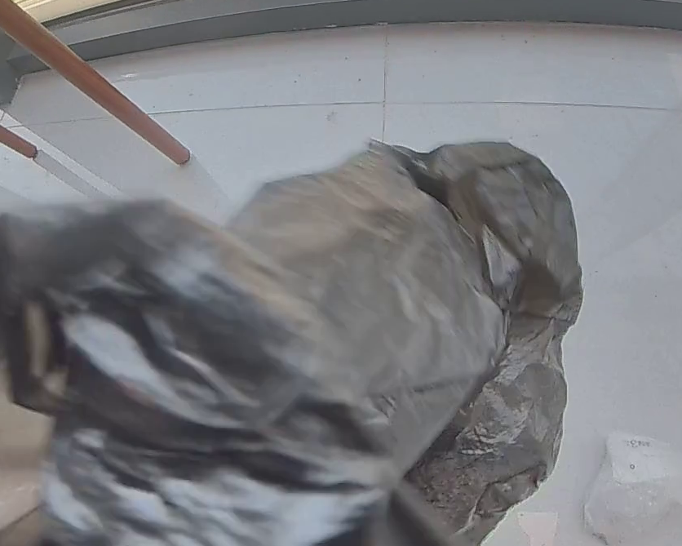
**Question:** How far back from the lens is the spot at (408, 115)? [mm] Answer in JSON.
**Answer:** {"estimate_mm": 531}

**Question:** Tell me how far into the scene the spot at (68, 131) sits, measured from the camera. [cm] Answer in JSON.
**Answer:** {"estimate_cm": 62}

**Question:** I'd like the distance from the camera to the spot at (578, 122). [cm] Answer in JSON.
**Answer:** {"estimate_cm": 49}

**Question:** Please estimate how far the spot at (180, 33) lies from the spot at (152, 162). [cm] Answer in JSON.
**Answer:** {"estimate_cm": 23}

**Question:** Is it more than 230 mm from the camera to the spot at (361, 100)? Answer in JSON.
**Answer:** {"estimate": true}

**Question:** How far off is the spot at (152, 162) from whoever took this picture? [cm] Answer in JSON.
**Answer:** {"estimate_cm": 58}

